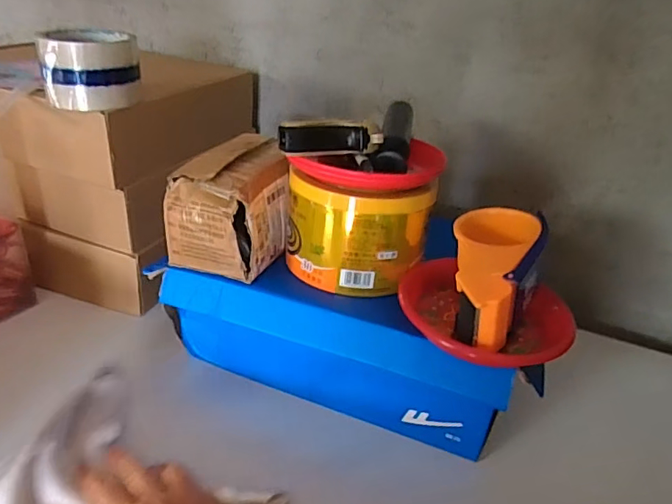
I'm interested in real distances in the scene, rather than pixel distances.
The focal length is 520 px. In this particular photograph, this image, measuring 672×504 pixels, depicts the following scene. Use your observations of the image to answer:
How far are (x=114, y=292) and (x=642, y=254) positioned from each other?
635mm

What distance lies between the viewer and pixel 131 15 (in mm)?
755

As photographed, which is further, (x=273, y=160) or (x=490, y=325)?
(x=273, y=160)

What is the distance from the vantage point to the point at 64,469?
0.410 m

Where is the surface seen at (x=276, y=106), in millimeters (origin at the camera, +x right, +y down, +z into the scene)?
(-83, -205, 730)

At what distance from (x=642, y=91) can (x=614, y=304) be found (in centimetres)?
27.0

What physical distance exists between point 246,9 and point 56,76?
0.993 feet

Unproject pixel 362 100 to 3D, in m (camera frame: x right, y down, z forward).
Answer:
(0.035, -0.201, 0.686)

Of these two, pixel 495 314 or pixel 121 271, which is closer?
pixel 495 314

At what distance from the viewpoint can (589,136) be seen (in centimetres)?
60.1

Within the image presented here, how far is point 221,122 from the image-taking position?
648mm

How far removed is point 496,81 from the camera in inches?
23.85

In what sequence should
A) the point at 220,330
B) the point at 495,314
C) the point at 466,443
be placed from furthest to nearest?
the point at 220,330, the point at 466,443, the point at 495,314

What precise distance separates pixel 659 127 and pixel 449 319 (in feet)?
1.131

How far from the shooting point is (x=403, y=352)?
16.89 inches

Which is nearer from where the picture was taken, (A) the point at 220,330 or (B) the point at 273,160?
(B) the point at 273,160

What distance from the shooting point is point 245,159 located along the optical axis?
48.7 centimetres

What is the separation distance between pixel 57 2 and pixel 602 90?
0.783 m

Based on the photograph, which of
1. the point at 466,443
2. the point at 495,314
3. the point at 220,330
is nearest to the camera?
the point at 495,314

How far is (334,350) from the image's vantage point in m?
0.449

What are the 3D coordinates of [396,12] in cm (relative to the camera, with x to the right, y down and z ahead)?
(7.3, -28.7, 62.1)

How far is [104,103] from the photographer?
493 mm

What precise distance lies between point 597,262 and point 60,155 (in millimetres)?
649
